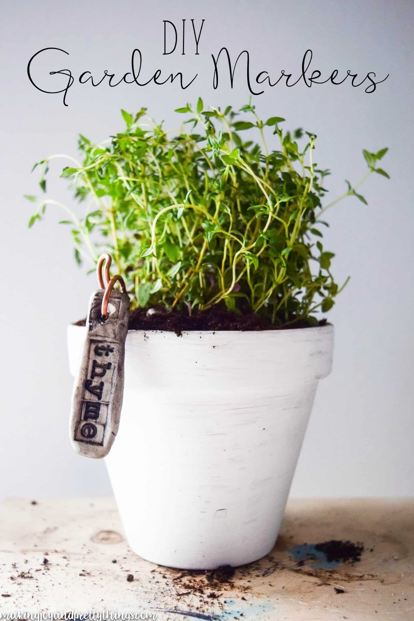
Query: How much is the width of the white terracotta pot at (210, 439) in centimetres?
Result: ~9.8 cm.
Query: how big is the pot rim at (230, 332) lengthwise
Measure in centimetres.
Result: ~10.4 cm.
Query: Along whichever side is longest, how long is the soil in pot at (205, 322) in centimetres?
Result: ~9.7 cm.
